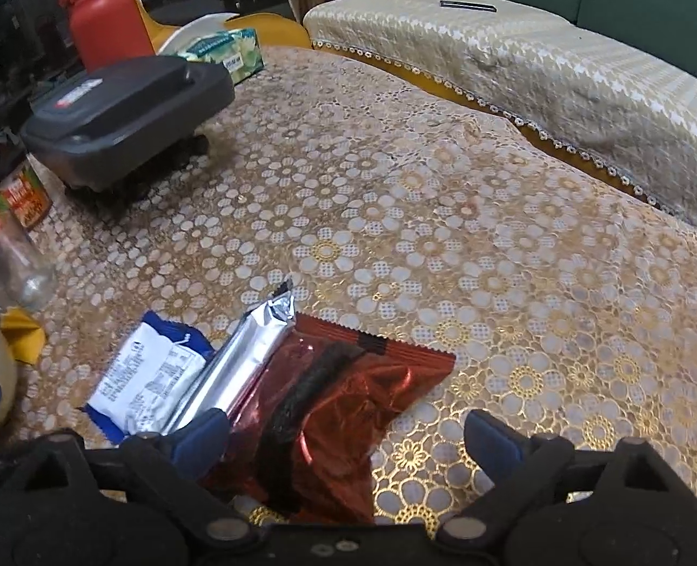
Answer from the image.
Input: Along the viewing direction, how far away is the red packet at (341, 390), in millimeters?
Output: 146
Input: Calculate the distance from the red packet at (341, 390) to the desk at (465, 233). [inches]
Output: 6.3
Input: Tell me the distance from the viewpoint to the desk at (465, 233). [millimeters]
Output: 263
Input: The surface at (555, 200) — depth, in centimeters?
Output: 27.9
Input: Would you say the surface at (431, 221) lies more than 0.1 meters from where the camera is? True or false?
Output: True
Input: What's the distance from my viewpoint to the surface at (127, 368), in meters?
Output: 0.204
